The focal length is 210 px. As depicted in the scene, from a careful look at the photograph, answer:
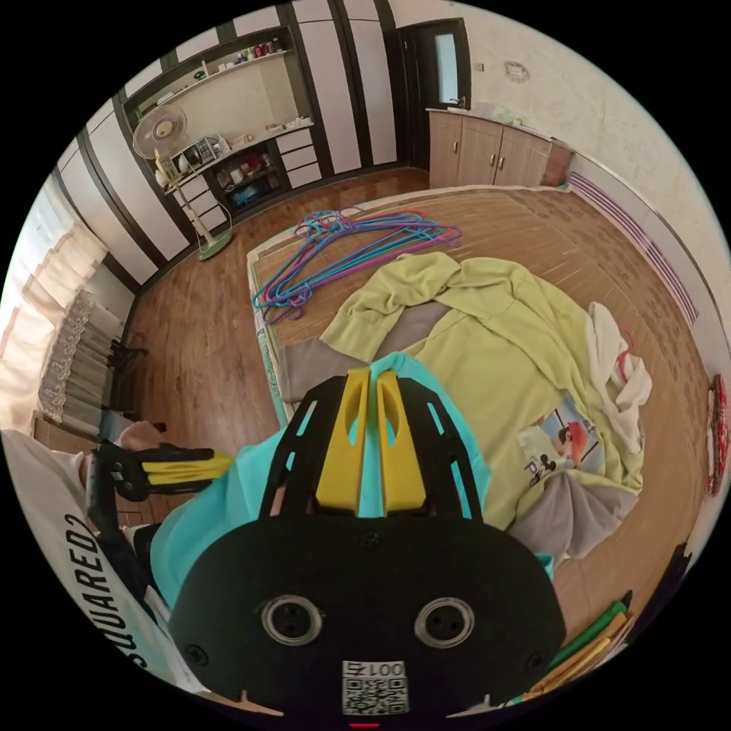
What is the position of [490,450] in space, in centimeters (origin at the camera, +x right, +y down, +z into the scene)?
(17.9, 11.4, 26.6)

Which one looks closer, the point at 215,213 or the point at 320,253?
the point at 320,253

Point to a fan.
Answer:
(161, 133)

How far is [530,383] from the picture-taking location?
11.67 inches

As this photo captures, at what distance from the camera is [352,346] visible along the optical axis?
0.36 metres

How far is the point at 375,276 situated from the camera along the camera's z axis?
407mm

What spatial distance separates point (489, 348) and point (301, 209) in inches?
95.32

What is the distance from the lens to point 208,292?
148.4cm

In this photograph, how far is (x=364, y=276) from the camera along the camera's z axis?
0.44m

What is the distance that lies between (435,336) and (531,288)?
0.26m

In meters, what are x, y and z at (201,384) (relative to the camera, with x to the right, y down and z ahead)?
(-1.067, 0.085, 1.126)

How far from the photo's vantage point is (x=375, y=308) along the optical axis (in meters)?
0.37

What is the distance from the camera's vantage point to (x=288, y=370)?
1.191ft

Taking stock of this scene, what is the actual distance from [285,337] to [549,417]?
50.7 cm

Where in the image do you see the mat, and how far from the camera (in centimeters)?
(533, 228), 51.5 centimeters

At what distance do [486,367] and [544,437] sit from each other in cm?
15.4

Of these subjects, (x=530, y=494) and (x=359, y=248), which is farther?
(x=359, y=248)

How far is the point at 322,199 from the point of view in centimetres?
185.0

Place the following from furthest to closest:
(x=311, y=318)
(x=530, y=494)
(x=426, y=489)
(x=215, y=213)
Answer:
(x=215, y=213), (x=311, y=318), (x=530, y=494), (x=426, y=489)
